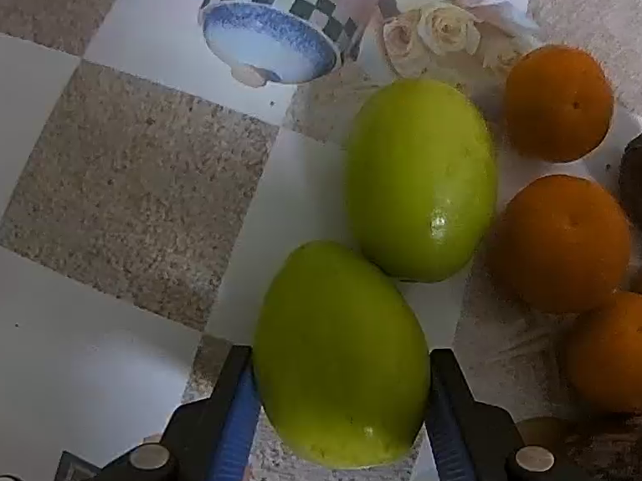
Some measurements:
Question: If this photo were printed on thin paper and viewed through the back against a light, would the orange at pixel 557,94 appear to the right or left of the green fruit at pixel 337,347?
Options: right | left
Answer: left

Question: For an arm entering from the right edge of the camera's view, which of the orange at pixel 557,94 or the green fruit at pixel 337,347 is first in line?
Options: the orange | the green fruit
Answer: the orange

